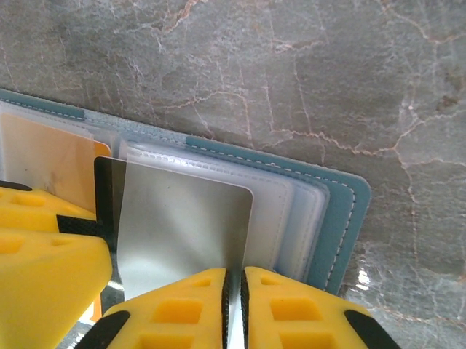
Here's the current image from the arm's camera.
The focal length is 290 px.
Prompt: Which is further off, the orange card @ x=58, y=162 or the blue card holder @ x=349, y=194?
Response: The orange card.

